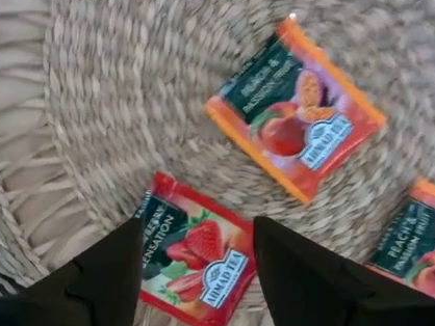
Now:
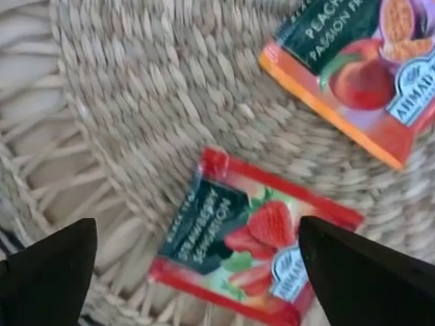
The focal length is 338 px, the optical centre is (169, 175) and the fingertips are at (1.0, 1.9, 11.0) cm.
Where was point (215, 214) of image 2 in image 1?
[160, 227]
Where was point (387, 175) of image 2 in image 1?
[300, 209]
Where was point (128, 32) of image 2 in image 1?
[105, 73]
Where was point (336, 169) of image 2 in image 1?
[261, 200]
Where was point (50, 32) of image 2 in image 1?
[41, 64]
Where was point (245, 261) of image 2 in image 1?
[181, 269]
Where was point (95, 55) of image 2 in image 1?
[76, 87]
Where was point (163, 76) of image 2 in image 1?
[130, 110]
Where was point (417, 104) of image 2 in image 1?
[321, 155]
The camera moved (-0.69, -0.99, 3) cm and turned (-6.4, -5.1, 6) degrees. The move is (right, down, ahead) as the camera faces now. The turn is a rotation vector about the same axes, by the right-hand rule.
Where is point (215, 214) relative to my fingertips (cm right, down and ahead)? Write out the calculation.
Same point in image 1: (160, 227)
Lens distortion: small
Without the rotation = (160, 227) rotated by (6.4, 5.1, -6) degrees = (194, 188)
Parallax in y = 188 - 214 = -26 px
Pixels from centre = 188 - 175 = 13 px
Depth = (focal length * move down - pixels from centre * move ahead) / parallax = (338 * (-0.99) - 13 * 3) / (-26) = (-334.62 - 39) / (-26) = -373.62 / (-26) = 14.4 cm
Right of the camera = (x - centre x) * depth / focal length = (215 - 169) * 14.4 / 338 = 2.0 cm
Down from the camera = (y - centre y) * depth / focal length = (214 - 175) * 14.4 / 338 = 1.7 cm
From the fingertips = (right, down, depth) - fingertips = (2.0, 1.7, 14.4) - (1.0, 1.9, 11.0) = (1.0, -0.2, 3.4) cm
Between the fingers? no
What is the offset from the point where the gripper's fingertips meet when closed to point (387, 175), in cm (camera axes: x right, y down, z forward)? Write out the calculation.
Same point in image 1: (300, 209)
Lens distortion: small
Without the rotation = (300, 209) rotated by (6.4, 5.1, -6) degrees = (336, 156)
Parallax in x = 336 - 387 = -51 px
Pixels from centre = 336 - 169 = 167 px
Depth = (focal length * move right - pixels from centre * move ahead) / parallax = (338 * (-0.69) - 167 * 3) / (-51) = (-233.22 - 501) / (-51) = -734.22 / (-51) = 14.4 cm
Right of the camera = (x - centre x) * depth / focal length = (387 - 169) * 14.4 / 338 = 9.3 cm
Down from the camera = (y - centre y) * depth / focal length = (175 - 175) * 14.4 / 338 = 0.0 cm
From the fingertips = (right, down, depth) - fingertips = (9.3, 0.0, 14.4) - (1.0, 1.9, 11.0) = (8.3, -1.9, 3.4) cm
Between the fingers? no
